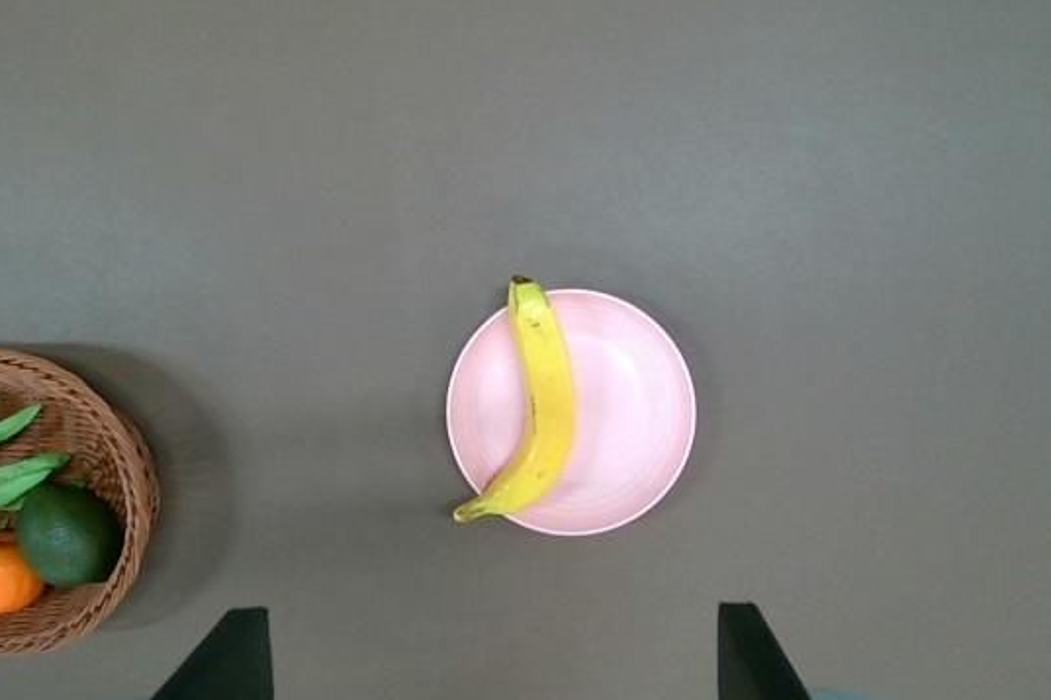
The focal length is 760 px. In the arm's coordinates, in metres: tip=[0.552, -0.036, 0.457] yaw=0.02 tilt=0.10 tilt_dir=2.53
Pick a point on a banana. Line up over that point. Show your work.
Banana: at (537, 462)
Spot straight below the gripper: (569, 386)
Gap right in the picture ≈ -0.025 m
Gap up in the picture ≈ -0.060 m
Picture right, in the arm's axes = (cos(yaw), sin(yaw)) = (cos(0.02), sin(0.02)) = (1.000, 0.020)
Picture up, in the arm's axes = (-sin(yaw), cos(yaw)) = (-0.020, 1.000)
Move = gap right * picture right + gap up * picture up = -0.025 * (1.000, 0.020) + (-0.060) * (-0.020, 1.000) = (-0.024, -0.060) m
New position = tip + move = (0.552, -0.036) + (-0.024, -0.060) = (0.528, -0.096) m
Distance to move = sqrt((-0.024)^2 + (-0.060)^2) = 0.065 m
Lined up to begin with (within 0.02 m)? 0.065 >= 0.02, so no
